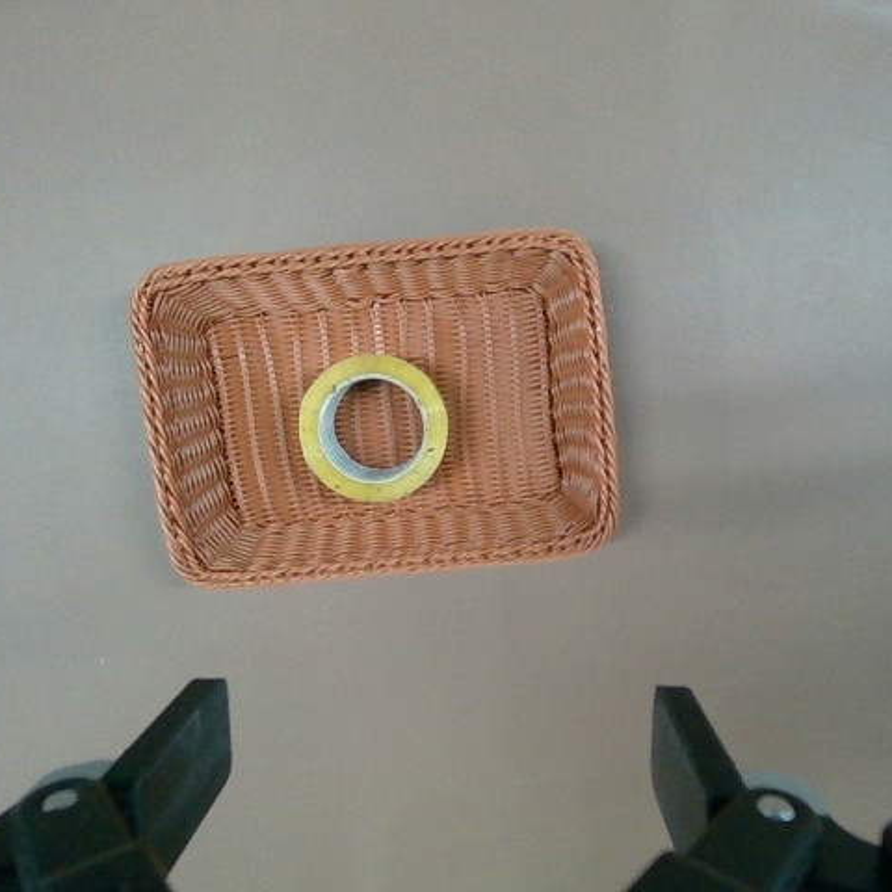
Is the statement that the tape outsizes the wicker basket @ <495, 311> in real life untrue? yes
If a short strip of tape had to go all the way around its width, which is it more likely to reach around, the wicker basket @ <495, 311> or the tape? the tape
